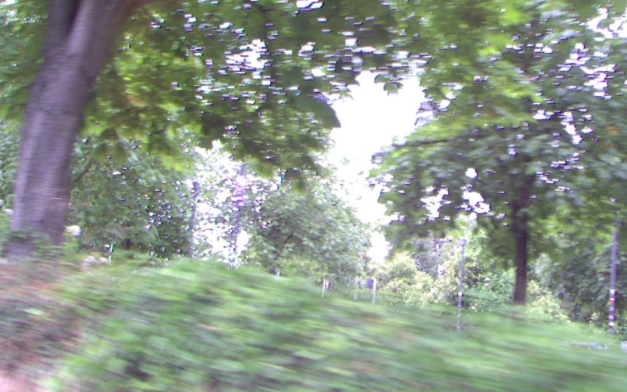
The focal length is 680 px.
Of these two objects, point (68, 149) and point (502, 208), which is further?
point (502, 208)

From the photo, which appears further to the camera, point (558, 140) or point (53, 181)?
point (558, 140)

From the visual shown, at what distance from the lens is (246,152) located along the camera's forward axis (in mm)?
8337

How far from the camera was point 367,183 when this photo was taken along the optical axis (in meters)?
9.77

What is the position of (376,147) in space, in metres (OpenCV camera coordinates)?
(0.93, -0.67, 10.01)

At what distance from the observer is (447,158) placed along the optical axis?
1022 centimetres

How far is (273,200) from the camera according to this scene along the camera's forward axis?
74.1 feet

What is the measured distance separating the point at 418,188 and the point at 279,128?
2.91 m

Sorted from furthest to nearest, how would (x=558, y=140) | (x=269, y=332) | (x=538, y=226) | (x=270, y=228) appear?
(x=270, y=228), (x=538, y=226), (x=558, y=140), (x=269, y=332)

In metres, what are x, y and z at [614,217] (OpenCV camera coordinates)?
(4.38, 0.30, 9.66)

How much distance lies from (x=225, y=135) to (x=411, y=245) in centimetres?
445

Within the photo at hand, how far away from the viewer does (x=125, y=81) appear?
9.10 m

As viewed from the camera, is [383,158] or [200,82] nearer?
[200,82]

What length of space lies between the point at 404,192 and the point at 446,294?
32.6 meters

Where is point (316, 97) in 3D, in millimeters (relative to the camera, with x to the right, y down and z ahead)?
(37, -809, 6066)

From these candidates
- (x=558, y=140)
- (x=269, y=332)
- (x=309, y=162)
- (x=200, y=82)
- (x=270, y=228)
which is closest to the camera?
(x=269, y=332)

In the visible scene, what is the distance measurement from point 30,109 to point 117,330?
3.29m

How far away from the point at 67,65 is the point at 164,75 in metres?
3.21

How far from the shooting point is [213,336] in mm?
2740

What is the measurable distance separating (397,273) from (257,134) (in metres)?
49.2

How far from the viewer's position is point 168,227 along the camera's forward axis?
2701 centimetres

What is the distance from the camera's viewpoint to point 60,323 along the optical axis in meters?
3.33

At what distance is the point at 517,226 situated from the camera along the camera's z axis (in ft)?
34.4
